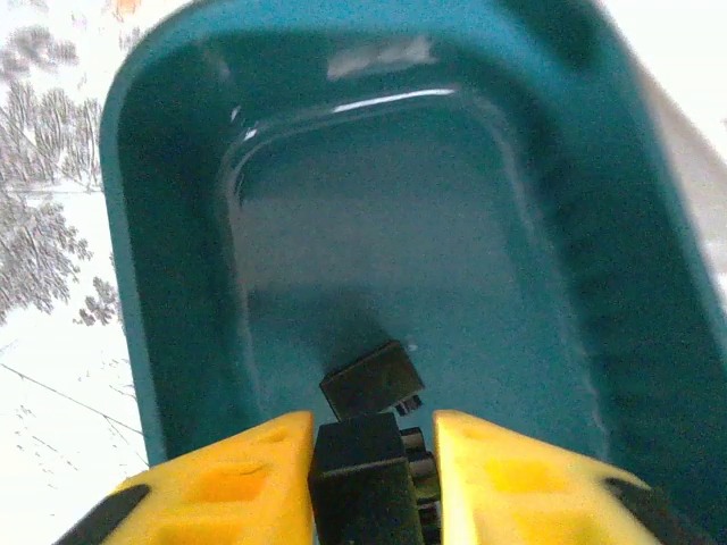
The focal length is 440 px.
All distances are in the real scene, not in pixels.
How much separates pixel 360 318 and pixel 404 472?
0.104 meters

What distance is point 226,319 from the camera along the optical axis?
0.177 meters

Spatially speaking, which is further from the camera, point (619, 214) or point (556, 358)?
point (556, 358)

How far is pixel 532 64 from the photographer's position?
168mm

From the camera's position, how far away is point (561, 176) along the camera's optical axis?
176 mm

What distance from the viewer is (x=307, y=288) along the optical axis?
0.609 feet

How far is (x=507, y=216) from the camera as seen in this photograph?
0.629 ft

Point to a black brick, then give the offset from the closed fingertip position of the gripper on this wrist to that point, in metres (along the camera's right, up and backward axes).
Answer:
(358,481), offset (-0.003, -0.004, 0.012)

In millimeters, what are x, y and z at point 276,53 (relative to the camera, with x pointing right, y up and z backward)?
(-33, 79, -159)

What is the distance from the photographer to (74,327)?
0.184m

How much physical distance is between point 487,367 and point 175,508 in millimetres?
145

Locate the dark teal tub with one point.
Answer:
(172,226)

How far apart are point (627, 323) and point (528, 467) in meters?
0.110

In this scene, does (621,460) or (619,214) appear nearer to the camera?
(619,214)

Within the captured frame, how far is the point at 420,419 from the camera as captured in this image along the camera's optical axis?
179mm

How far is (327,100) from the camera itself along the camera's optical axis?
0.622 ft

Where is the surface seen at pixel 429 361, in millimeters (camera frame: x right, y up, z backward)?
(26, -36, -183)

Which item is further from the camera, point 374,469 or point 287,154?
point 287,154

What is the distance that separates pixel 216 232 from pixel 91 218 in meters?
0.059
